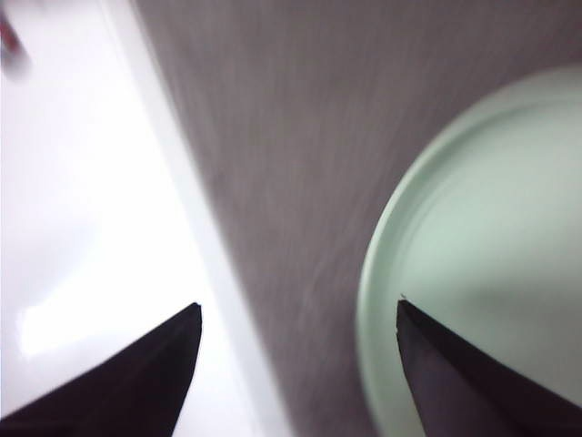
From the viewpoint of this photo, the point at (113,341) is 24 centimeters away.
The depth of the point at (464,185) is 21 centimeters.
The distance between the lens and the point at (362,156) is 23 centimeters.
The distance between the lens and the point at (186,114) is 24 centimeters.
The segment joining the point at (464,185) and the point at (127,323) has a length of 20 centimeters.
